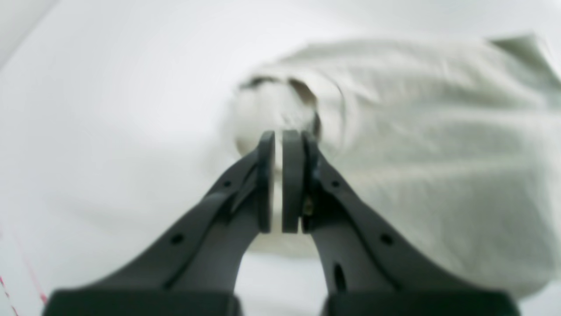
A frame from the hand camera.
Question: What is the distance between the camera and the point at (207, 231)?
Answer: 6.4 cm from the camera.

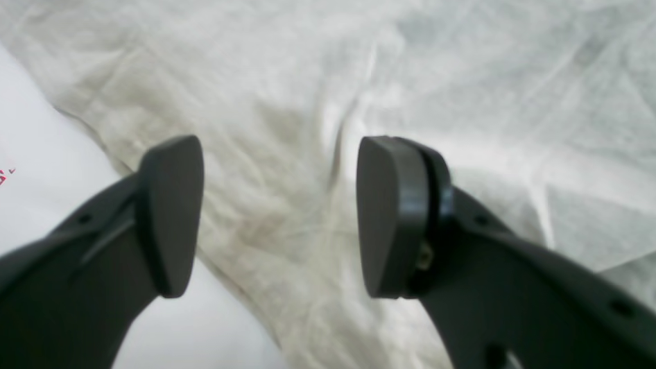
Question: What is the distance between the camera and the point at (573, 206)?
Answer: 16.3 cm from the camera.

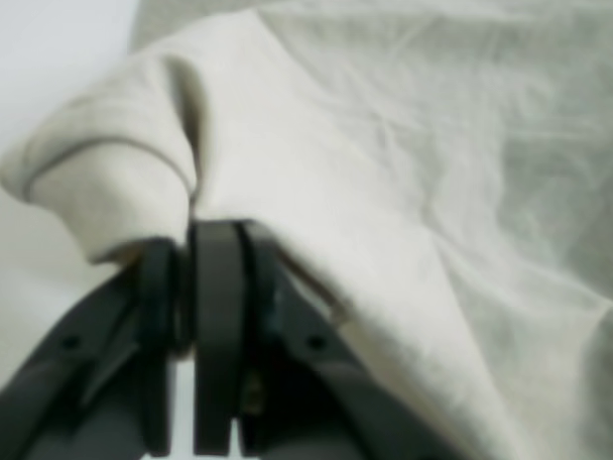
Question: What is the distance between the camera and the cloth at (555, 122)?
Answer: 23.1 cm from the camera.

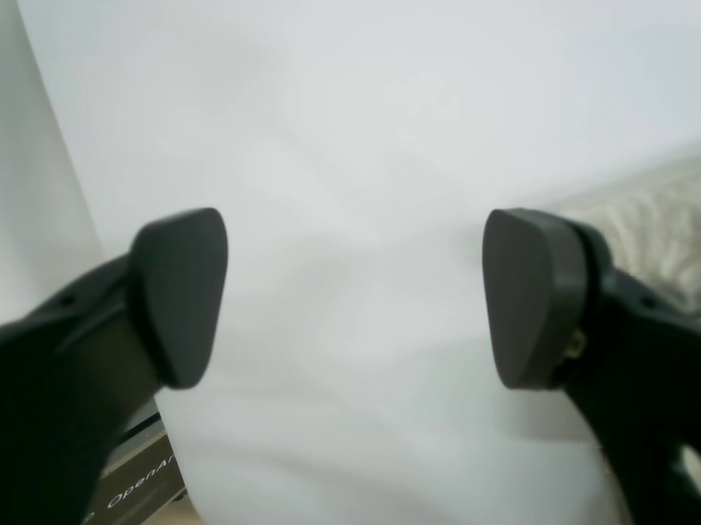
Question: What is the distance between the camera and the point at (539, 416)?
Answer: 17.8 cm from the camera.

